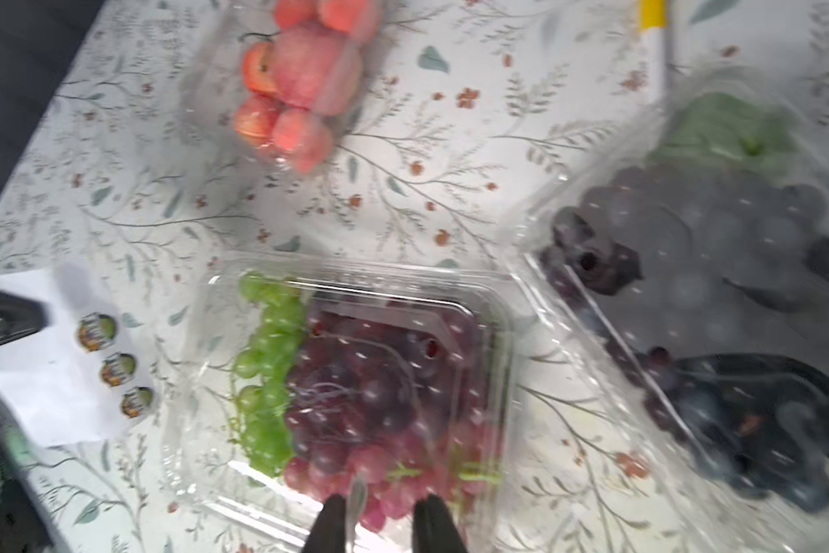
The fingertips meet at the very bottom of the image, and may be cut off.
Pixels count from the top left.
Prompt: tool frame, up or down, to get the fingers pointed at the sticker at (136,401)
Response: down

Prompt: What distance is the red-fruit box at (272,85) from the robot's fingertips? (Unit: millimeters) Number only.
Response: 330

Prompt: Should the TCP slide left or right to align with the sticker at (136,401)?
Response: left

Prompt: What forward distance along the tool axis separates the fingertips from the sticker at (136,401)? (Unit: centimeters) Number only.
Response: 11.8

